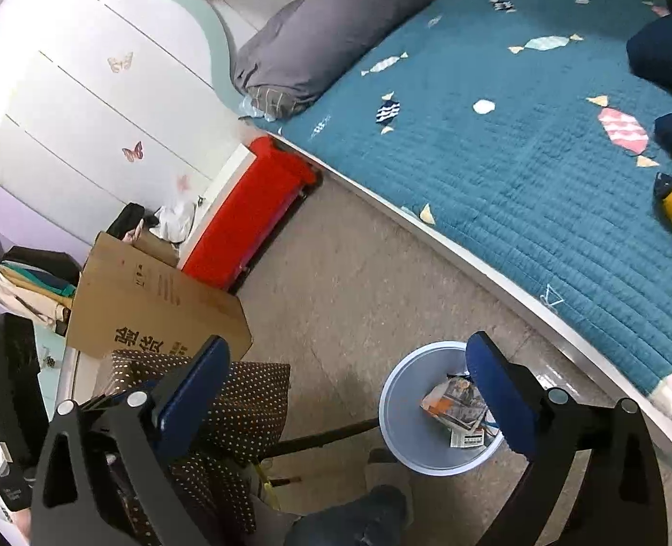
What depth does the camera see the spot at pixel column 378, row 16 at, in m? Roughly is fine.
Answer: Approximately 0.75 m.
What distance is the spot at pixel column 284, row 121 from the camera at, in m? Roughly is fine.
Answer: It's about 1.01 m away.
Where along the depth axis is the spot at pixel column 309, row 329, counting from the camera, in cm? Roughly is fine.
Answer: 112 cm, roughly.
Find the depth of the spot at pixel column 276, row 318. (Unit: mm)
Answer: Roughly 1278 mm from the viewpoint.
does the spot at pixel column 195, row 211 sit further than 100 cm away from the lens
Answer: Yes.
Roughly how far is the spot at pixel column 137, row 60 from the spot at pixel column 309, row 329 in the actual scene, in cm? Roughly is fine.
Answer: Approximately 159 cm.
